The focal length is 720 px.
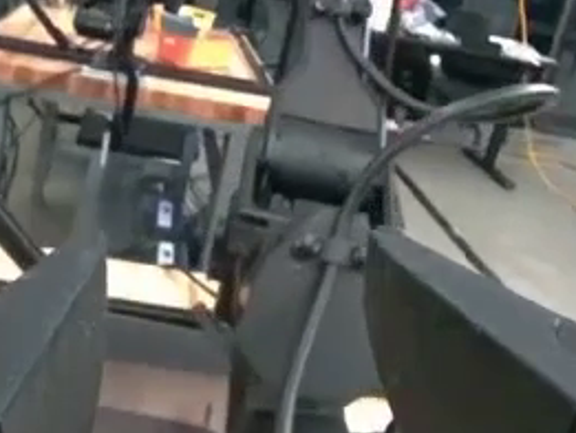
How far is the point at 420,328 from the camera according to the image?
92 millimetres

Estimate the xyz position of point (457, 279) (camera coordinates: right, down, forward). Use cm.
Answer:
(2.0, 0.7, 9.2)

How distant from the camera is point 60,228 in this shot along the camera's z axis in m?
2.33

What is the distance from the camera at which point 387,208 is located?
14.47 inches

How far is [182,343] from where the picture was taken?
57.7 centimetres

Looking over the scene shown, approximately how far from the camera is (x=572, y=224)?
429.4 cm

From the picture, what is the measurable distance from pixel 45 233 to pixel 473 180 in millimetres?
3126

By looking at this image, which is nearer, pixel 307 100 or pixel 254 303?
pixel 254 303

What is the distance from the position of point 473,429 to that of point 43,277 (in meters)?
0.05

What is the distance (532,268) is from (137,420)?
10.561ft

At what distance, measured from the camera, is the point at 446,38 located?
4.57 m

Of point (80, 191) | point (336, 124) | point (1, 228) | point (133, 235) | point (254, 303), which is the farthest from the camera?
point (80, 191)

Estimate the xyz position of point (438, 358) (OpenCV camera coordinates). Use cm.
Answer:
(1.7, 1.6, 8.8)

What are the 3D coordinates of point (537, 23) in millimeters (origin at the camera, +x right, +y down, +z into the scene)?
(1684, -1333, 5098)

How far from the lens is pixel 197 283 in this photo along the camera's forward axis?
0.80m

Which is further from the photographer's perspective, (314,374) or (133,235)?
(133,235)

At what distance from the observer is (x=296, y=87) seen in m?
0.39

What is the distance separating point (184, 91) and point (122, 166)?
1.22 meters

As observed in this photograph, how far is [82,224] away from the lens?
2.31 metres

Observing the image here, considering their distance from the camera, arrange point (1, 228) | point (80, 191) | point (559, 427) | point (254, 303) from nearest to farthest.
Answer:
point (559, 427) < point (254, 303) < point (1, 228) < point (80, 191)

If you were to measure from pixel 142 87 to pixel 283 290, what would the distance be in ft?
4.40

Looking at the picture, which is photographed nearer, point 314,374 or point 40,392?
point 40,392

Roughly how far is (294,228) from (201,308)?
470mm
